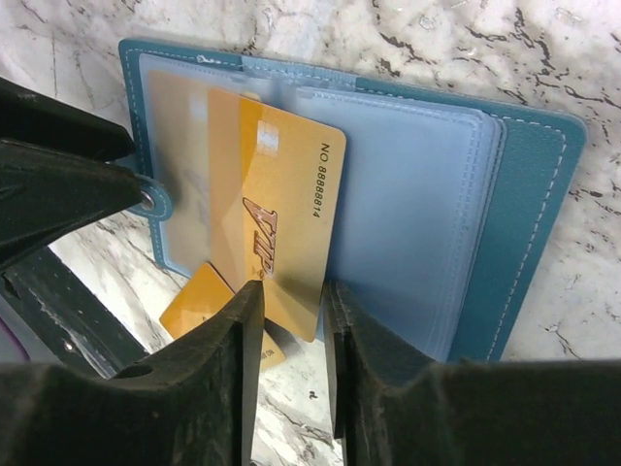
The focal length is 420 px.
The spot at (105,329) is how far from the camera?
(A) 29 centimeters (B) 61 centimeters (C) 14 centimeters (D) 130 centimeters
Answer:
A
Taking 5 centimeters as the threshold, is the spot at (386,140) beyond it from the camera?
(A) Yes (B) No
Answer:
A
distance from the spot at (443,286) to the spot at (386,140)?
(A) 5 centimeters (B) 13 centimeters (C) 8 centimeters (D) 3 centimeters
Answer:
A
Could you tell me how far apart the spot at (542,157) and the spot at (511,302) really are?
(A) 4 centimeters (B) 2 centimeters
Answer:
A
